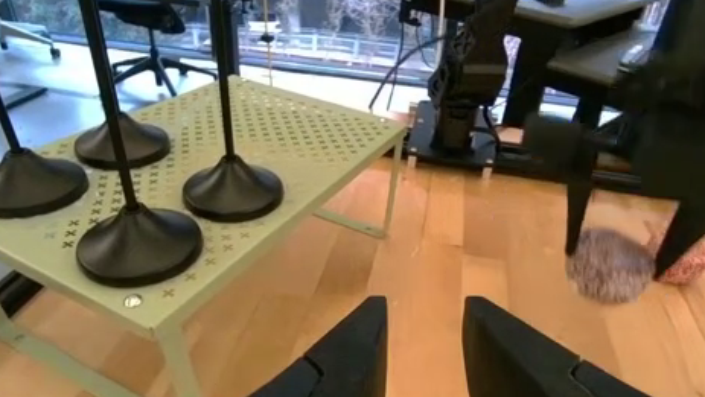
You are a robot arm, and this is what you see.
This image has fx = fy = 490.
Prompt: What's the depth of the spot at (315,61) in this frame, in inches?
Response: 138.3 in

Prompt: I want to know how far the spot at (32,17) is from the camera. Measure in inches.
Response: 143.2 in

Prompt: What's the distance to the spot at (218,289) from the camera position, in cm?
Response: 29.1 cm

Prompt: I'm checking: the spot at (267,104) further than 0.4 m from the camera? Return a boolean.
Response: True

